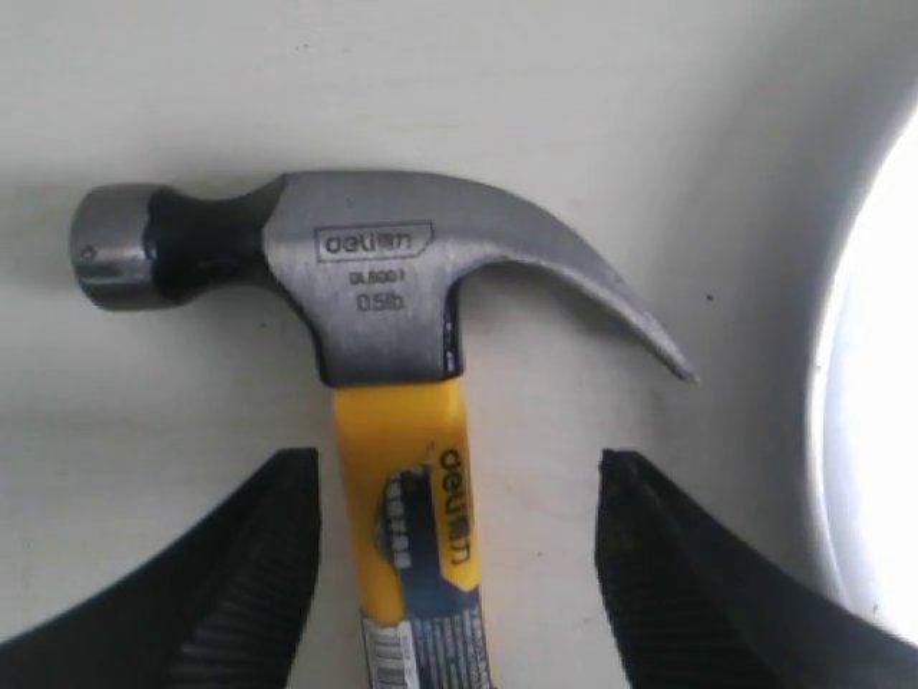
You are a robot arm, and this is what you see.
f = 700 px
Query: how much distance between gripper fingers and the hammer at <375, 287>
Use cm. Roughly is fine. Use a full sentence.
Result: Distance from the claw tips to the hammer at <375, 287> is estimated at 4 cm.
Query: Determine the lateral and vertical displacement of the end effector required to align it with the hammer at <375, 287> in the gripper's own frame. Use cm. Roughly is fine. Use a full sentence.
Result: The in-plane displacement from the gripper axis to the hammer at <375, 287> amounts to 1 cm left and 4 cm up.
